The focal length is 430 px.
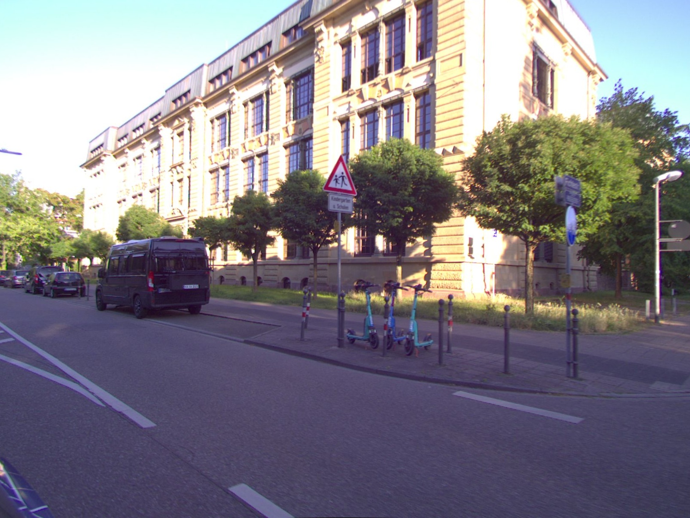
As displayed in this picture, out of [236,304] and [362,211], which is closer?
[362,211]

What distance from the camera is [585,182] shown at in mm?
11634

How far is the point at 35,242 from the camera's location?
4961 cm

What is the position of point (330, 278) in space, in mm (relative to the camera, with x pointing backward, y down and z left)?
(-25210, 1110, 835)

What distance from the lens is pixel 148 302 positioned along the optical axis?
1288 centimetres

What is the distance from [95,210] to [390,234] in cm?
5846

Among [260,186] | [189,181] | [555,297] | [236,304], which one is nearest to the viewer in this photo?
[236,304]

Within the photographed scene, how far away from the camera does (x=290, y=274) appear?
2951 centimetres

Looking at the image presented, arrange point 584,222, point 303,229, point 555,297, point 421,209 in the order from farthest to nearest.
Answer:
point 555,297
point 303,229
point 421,209
point 584,222

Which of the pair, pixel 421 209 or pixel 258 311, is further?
pixel 258 311

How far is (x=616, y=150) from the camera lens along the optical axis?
34.8 feet

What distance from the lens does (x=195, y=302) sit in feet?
46.1

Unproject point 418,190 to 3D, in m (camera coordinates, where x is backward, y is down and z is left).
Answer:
(-14.20, -2.21, -2.42)

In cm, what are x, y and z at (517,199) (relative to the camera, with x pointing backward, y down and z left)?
(-1341, -182, -538)

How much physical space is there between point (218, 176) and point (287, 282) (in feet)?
44.4

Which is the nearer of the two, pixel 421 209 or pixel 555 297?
pixel 421 209

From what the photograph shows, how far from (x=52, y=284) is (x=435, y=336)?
22442 mm

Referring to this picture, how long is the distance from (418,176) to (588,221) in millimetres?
4977

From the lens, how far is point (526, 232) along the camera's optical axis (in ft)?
38.8

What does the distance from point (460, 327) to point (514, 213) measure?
3.51 meters

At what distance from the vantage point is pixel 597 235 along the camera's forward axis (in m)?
11.7

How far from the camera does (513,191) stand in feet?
37.0

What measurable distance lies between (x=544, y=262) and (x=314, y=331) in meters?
19.2
